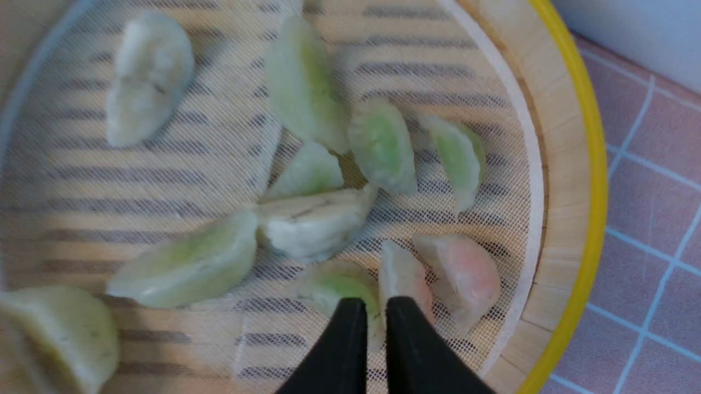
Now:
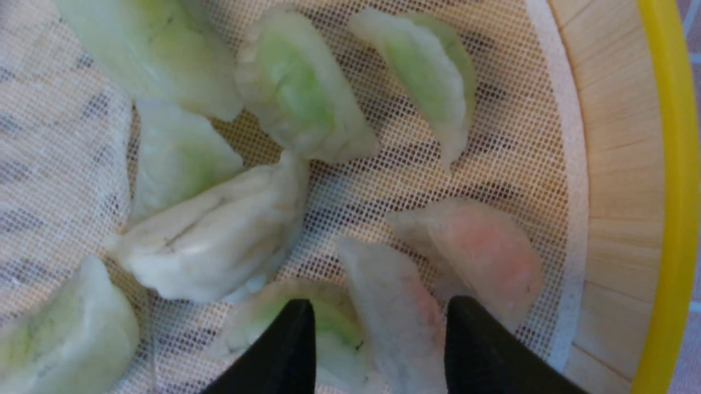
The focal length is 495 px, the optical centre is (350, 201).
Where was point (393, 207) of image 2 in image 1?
[418, 230]
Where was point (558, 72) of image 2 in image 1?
[535, 175]
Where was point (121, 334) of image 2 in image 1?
[245, 262]
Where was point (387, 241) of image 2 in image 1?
[409, 250]
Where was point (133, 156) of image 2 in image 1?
[271, 159]
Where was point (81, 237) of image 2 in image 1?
[226, 199]
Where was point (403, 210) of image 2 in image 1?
[423, 234]
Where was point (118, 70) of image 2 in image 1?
[284, 109]
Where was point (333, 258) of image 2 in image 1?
[373, 252]
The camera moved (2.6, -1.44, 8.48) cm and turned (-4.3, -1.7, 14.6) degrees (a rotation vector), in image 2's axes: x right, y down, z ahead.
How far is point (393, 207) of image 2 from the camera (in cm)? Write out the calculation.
In image 1: (418, 230)
Lens distortion: small
Without the rotation = (418, 230) rotated by (4.3, 1.7, -14.6) degrees = (433, 173)
Parallax in x = 433 - 393 = 40 px
Pixels from centre = 433 - 350 = 83 px
Depth = (focal length * move right - pixels from centre * move ahead) / parallax = (495 * 2.6 - 83 * 8.48) / 40 = (1287 - 703.84) / 40 = 583.16 / 40 = 14.6 cm
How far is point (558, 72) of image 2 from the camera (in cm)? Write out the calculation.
In image 1: (535, 175)
Lens distortion: small
Without the rotation = (535, 175) rotated by (4.3, 1.7, -14.6) degrees = (536, 89)
Parallax in x = 536 - 558 = -22 px
Pixels from centre = 536 - 350 = 186 px
Depth = (focal length * move right - pixels from centre * move ahead) / parallax = (495 * 2.6 - 186 * 8.48) / (-22) = (1287 - 1577.28) / (-22) = -290.28 / (-22) = 13.2 cm
